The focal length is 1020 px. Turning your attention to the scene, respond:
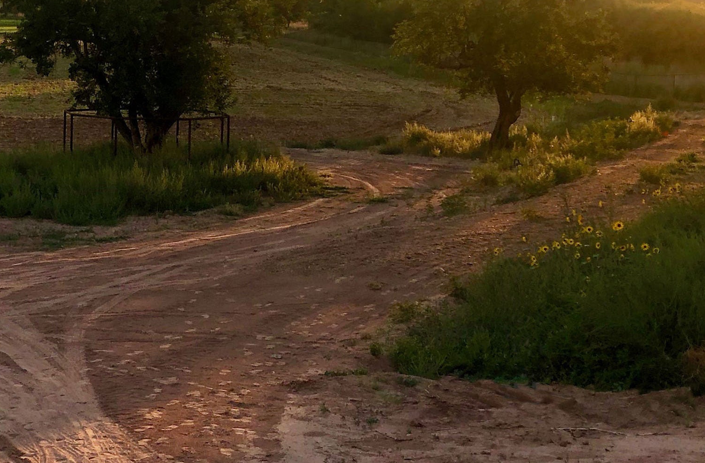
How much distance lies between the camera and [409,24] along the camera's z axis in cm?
2831

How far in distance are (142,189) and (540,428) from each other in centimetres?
1244

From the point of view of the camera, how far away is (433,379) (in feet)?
30.3

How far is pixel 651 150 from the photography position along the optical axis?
26342mm

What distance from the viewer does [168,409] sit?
827 centimetres

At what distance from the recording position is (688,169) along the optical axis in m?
20.5

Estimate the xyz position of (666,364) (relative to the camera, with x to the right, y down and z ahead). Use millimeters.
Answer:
(2625, 1099, 9034)

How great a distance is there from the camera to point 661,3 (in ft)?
178

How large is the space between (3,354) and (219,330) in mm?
2340

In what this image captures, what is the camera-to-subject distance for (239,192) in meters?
20.3

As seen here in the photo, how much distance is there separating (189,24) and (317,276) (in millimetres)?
9862

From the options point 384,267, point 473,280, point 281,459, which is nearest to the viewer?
point 281,459

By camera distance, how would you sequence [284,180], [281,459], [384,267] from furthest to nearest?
[284,180] > [384,267] > [281,459]

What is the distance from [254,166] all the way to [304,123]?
14.2 metres

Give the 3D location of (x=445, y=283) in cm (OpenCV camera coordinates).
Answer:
(115, 63, 1313)

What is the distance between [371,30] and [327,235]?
5243 centimetres

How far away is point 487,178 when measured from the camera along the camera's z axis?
21412 mm

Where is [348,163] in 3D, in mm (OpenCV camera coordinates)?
(-127, -1798, 26816)

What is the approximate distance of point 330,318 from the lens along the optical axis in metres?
11.7

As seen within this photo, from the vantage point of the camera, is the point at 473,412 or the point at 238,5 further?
the point at 238,5

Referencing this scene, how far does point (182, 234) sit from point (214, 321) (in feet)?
18.4

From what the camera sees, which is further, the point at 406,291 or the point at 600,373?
the point at 406,291

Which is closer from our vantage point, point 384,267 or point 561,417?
point 561,417
